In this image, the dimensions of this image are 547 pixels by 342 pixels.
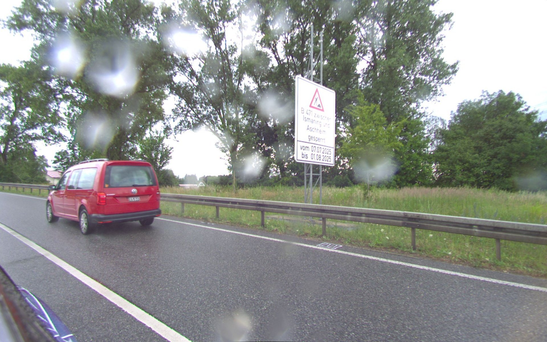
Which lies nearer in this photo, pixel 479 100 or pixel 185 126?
pixel 479 100

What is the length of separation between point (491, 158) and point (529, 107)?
888 centimetres

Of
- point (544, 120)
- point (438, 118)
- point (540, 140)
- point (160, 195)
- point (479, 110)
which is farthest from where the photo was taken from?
point (438, 118)

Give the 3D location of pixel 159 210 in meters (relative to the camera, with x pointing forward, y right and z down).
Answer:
(6.11, -2.37, 0.85)

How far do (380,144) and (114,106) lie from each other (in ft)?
125

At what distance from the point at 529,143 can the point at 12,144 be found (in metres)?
77.6

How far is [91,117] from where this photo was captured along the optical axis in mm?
37866

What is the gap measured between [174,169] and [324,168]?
116 feet

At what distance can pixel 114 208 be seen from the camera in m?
5.85

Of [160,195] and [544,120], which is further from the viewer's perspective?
[544,120]

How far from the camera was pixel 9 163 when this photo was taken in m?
51.9

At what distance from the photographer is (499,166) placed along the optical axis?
25316mm

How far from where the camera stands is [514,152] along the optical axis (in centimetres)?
2508

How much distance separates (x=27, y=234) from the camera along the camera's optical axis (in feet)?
23.7

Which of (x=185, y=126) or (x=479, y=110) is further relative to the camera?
(x=185, y=126)

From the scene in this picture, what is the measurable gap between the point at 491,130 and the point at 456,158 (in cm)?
409

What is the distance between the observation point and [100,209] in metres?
6.34

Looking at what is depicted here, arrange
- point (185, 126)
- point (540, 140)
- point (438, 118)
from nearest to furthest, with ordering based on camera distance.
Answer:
point (540, 140) < point (438, 118) < point (185, 126)

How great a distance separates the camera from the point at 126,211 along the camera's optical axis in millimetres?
5703

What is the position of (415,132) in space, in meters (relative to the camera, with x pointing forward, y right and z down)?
(28.21, 14.52, -3.61)

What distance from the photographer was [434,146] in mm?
35421

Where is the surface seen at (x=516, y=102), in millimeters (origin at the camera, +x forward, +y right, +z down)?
(30551, 26591, -7069)

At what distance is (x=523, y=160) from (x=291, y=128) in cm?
2409
